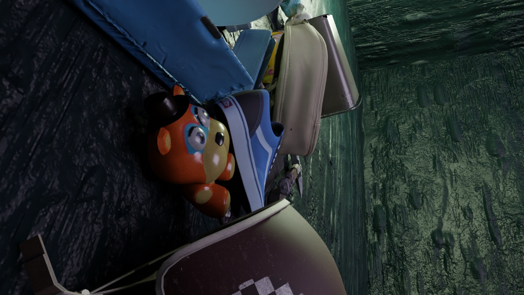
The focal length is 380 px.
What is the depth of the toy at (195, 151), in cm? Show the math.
Edges: (150, 95), (223, 216)
Real span across the view ~ 17.0 cm
Span in the image = sqrt((223 - 150)**2 + (216 - 95)**2) = 141 px
Distance = focal length * real span / span in the image = 380 * 17.0 / 141 = 45.8 cm
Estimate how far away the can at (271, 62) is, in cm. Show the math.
Edges: (278, 30), (265, 84)
Real span across the view ~ 12.1 cm
Span in the image = sqrt((278 - 265)**2 + (84 - 30)**2) = 56 px
Distance = focal length * real span / span in the image = 380 * 12.1 / 56 = 82.1 cm
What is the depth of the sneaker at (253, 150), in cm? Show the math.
Edges: (239, 92), (262, 207)
Real span across the view ~ 18.1 cm
Span in the image = sqrt((262 - 239)**2 + (207 - 92)**2) = 117 px
Distance = focal length * real span / span in the image = 380 * 18.1 / 117 = 58.8 cm
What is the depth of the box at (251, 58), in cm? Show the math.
Edges: (259, 29), (236, 93)
Real span across the view ~ 11.6 cm
Span in the image = sqrt((259 - 236)**2 + (93 - 29)**2) = 68 px
Distance = focal length * real span / span in the image = 380 * 11.6 / 68 = 64.8 cm
